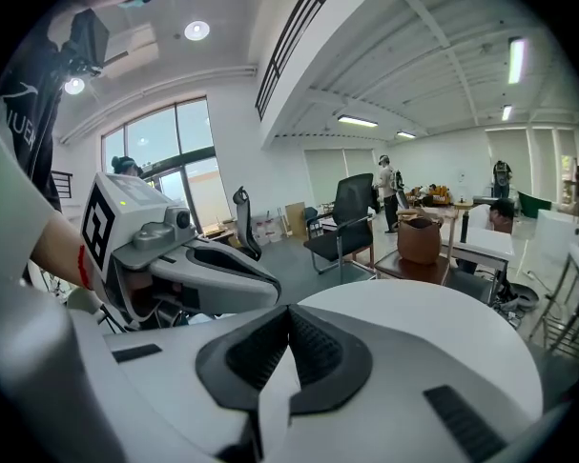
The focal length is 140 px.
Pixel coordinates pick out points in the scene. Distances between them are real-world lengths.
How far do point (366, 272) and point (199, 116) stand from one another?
16.827 ft

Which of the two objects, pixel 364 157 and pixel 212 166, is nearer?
pixel 212 166

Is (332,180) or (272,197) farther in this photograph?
(332,180)

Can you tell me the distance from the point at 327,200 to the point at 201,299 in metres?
4.674

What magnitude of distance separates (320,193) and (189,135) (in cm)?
410.6

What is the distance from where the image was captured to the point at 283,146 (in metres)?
3.696

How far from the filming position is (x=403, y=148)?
4.267 metres

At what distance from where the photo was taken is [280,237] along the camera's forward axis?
3.571m

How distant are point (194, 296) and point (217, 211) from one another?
3.976 meters

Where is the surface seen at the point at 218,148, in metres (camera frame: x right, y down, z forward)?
(-1.799, -2.145, 3.181)

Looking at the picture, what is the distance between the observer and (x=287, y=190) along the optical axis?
391.9cm

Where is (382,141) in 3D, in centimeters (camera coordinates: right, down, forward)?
(386.0, -378.2, 486.2)

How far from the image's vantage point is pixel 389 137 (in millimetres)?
4355

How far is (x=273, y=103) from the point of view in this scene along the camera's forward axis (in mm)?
2125

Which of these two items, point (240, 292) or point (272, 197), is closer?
point (240, 292)

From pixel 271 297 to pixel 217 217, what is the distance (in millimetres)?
3984

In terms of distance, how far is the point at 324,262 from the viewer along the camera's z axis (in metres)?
1.894

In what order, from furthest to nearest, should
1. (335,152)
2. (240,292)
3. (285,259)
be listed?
(335,152), (285,259), (240,292)

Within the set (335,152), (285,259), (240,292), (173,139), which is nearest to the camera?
(240,292)

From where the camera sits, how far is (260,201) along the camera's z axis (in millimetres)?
3715

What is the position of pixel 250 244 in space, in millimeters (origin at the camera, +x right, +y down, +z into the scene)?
(-416, 137, 1497)

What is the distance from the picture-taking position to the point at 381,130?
12.150ft

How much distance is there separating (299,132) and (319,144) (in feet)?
2.725
